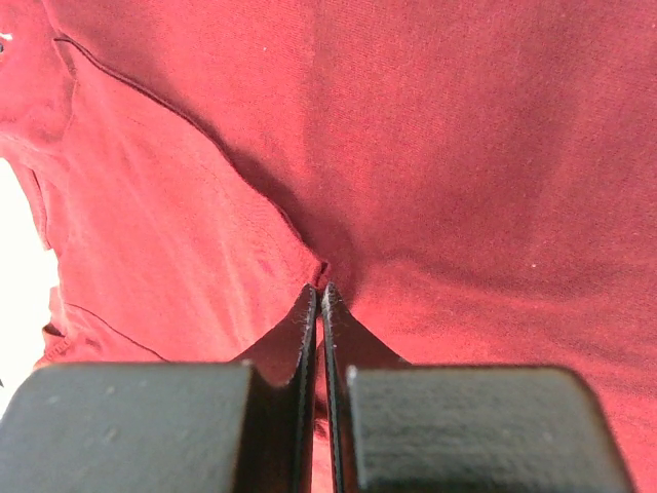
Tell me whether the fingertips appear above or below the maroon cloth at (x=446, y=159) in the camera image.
below
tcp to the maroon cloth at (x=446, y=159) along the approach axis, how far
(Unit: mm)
24mm
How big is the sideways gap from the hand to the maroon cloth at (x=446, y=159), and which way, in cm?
4.1cm to the right
